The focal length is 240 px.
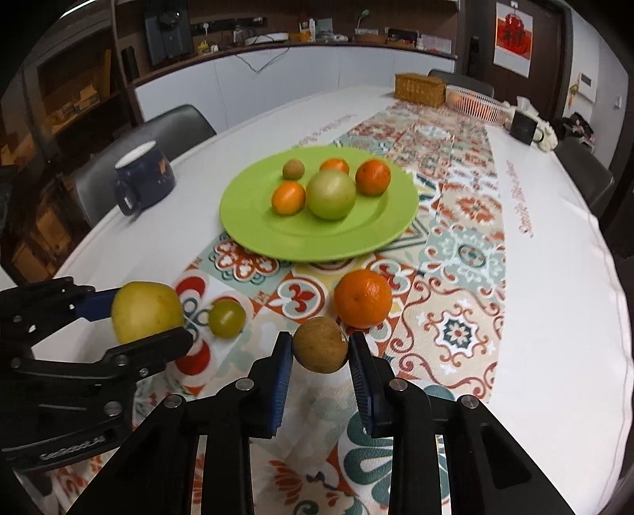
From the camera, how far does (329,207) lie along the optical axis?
21.6 centimetres

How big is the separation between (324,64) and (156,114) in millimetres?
1256

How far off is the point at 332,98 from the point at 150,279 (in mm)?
740

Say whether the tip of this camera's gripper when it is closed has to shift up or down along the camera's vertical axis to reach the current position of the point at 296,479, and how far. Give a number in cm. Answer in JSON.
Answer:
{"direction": "down", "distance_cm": 9.2}

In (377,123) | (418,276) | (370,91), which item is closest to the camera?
(418,276)

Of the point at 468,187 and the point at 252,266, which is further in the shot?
the point at 468,187

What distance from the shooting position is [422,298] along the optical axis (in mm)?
187

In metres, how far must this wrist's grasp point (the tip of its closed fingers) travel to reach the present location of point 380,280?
0.057

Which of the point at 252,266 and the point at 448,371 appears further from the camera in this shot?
the point at 252,266

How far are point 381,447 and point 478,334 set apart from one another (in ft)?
0.376

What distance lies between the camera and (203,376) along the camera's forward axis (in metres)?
0.155

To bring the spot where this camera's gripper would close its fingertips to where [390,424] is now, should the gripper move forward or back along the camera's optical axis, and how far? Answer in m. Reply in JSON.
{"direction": "back", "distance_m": 0.067}

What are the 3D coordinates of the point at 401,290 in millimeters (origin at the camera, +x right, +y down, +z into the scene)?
(67, 14, 194)

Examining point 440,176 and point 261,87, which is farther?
point 261,87

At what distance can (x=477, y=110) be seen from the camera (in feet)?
1.786

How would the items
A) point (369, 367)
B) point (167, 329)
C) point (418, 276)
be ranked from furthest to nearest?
point (418, 276) > point (167, 329) > point (369, 367)

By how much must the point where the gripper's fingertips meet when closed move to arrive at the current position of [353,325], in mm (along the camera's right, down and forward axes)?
(21, -1, 31)

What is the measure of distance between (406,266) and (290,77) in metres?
1.489

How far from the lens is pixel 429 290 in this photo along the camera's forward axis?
192 millimetres

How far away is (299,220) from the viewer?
0.244m

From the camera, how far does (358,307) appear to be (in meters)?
0.153

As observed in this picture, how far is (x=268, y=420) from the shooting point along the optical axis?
0.062 m

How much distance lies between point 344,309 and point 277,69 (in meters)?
1.460

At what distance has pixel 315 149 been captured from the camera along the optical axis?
0.321m

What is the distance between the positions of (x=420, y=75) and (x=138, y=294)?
103.9cm

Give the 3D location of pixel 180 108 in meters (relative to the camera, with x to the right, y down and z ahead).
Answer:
(-0.346, -0.404, 0.426)

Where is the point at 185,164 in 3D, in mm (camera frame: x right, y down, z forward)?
(-265, -213, 392)
